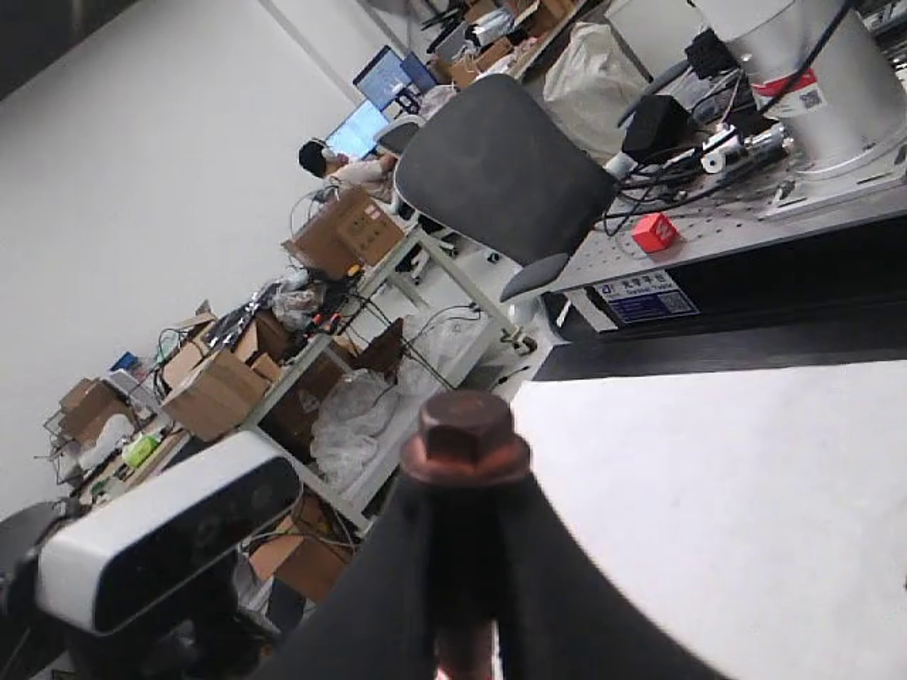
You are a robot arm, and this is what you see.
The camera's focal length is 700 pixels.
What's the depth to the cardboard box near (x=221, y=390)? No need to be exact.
240 centimetres.
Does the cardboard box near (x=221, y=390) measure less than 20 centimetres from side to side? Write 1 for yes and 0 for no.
0
